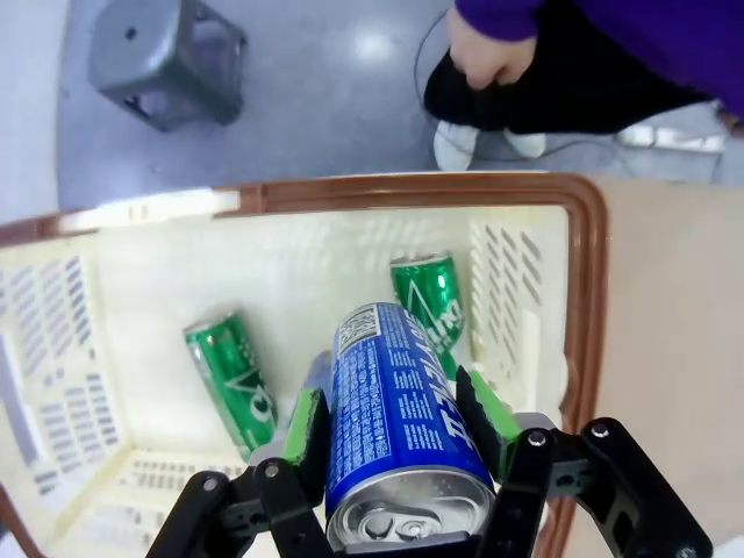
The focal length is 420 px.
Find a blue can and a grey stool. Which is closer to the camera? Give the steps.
Blue can: at (394, 431), depth: about 11.4 cm
Grey stool: at (169, 59), depth: about 76.2 cm
Depths: 11.4 < 76.2
Closer: blue can
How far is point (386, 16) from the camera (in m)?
1.124
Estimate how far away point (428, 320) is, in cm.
31.6
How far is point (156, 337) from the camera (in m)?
0.369
